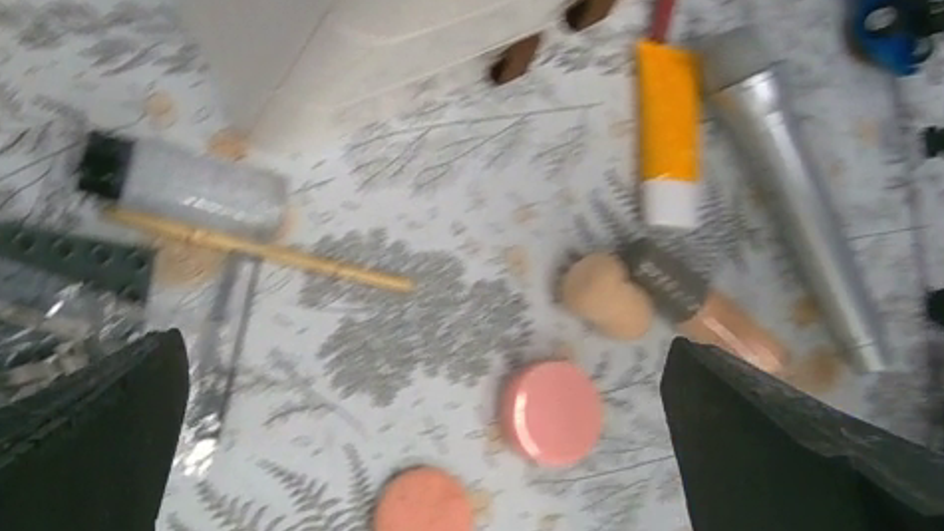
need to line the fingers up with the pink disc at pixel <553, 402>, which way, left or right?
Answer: right
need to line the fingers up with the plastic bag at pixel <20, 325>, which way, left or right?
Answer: left
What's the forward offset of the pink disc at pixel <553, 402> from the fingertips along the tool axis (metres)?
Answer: 0.150 m
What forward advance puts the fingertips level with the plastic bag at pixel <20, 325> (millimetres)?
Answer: 125 mm
